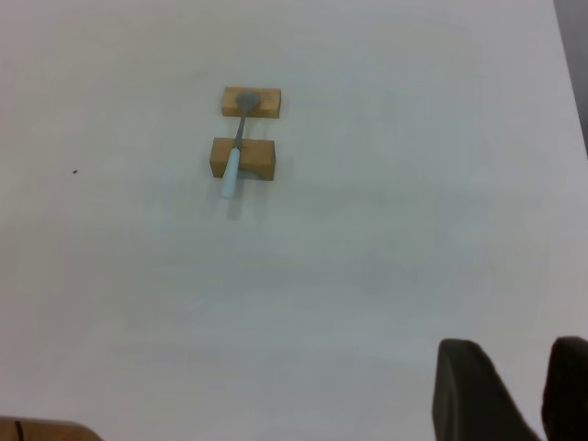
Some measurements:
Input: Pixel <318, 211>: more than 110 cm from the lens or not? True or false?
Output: False
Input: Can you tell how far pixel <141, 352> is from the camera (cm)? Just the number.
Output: 46.9
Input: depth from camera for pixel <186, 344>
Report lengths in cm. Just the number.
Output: 47.2
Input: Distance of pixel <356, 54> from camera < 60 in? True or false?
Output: True
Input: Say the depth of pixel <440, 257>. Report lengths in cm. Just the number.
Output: 51.0
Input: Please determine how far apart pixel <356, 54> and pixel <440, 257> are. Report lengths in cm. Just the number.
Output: 26.3
